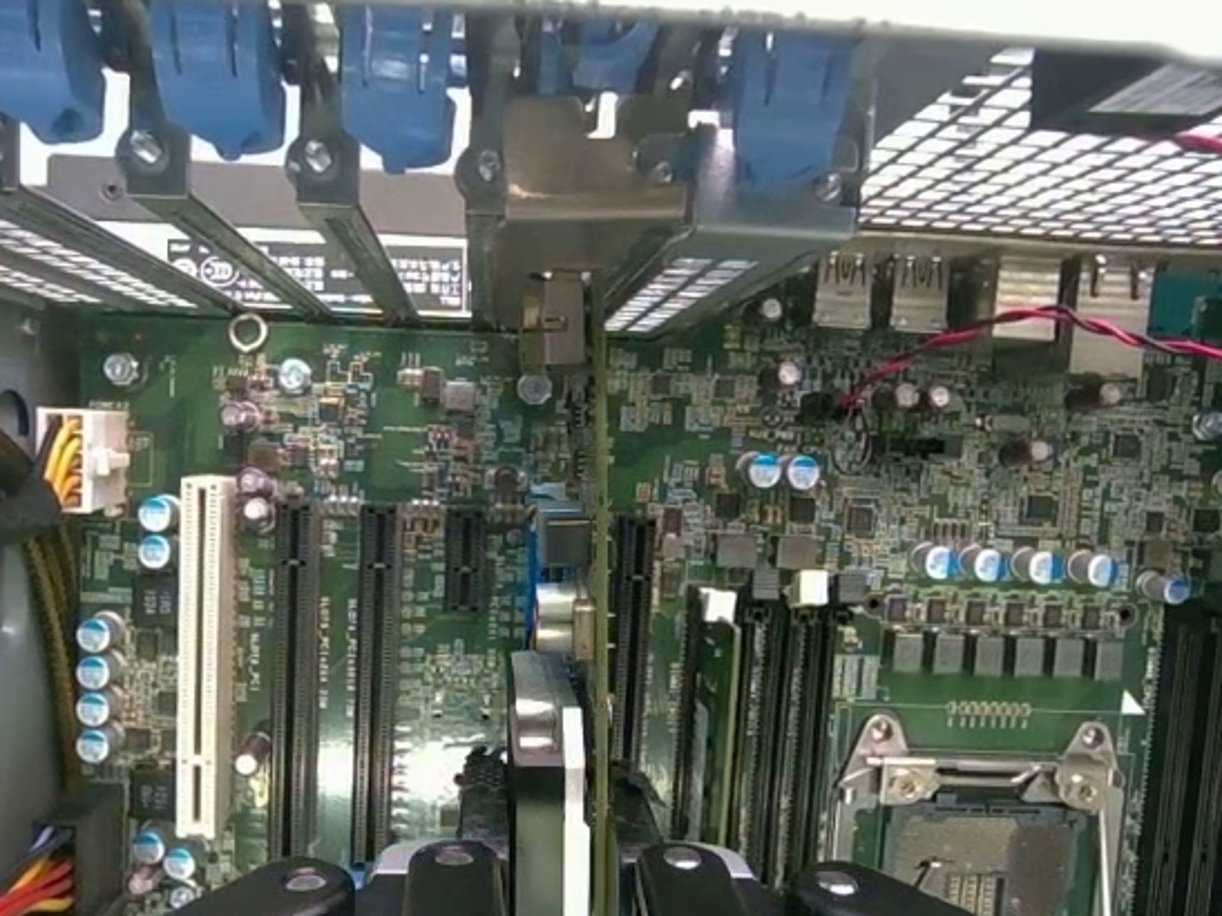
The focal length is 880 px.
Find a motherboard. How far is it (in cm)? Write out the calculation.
Location: (892, 599)
Endpoints: (82, 589), (1158, 640)
Apparent size = sqrt((1158 - 82)^2 + (640 - 589)^2) = 1077 px
True size ≈ 27.2 cm
Depth = focal length * true size / apparent size = 880 * 27.2 / 1077 = 22.2 cm
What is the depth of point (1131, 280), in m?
0.187
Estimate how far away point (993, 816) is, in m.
0.225
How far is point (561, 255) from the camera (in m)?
0.132
